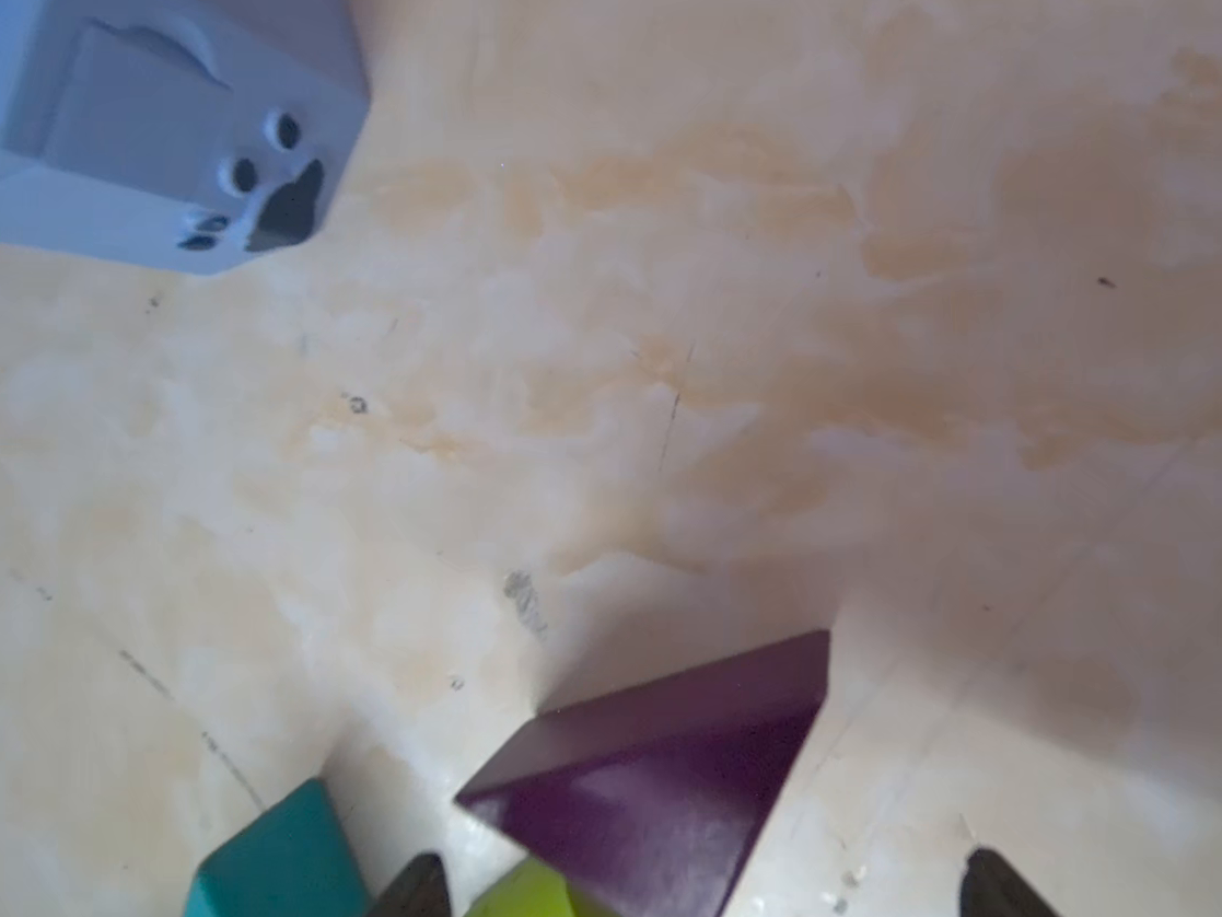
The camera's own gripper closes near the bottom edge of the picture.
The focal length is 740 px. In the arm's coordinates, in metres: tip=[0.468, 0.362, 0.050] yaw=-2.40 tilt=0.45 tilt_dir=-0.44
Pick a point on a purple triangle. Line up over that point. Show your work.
Purple triangle: at (649, 785)
Spot straight below the gripper: (702, 882)
Gap right in the image ~ -0.008 m
Gap up in the image ~ 0.012 m
Image right, in the arm's axes = (cos(yaw), sin(yaw)) = (cos(-2.40), sin(-2.40)) = (-0.737, -0.675)
Image up, in the arm's axes = (-sin(yaw), cos(yaw)) = (0.675, -0.737)
Move = gap right * image right + gap up * image up = -0.008 * (-0.737, -0.675) + 0.012 * (0.675, -0.737) = (0.014, -0.003) m
New position = tip + move = (0.468, 0.362) + (0.014, -0.003) = (0.482, 0.359) m
Distance to move = sqrt(0.014**2 + (-0.003)**2) = 0.014 m
Lined up to begin with (within 0.02 m)? 0.014 < 0.02, so yes
